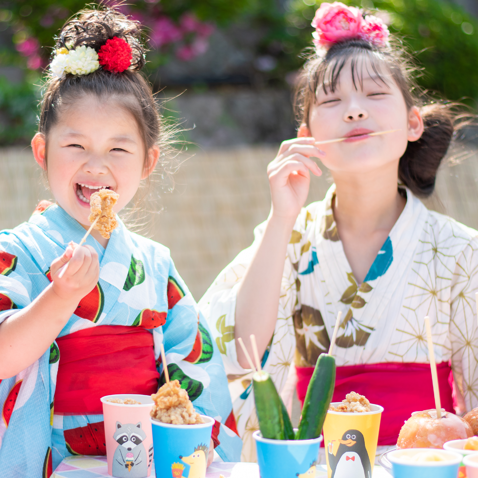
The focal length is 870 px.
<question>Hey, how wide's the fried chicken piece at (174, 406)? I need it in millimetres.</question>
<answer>57</answer>
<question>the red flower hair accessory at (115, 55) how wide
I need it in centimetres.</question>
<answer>4.8</answer>
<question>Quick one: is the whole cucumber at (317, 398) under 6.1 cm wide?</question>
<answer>Yep</answer>
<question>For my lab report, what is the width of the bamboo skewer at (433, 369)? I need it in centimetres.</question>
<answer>0.4</answer>
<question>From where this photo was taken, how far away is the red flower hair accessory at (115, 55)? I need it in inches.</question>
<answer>49.3</answer>
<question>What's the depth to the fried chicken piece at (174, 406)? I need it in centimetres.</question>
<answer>97.0</answer>
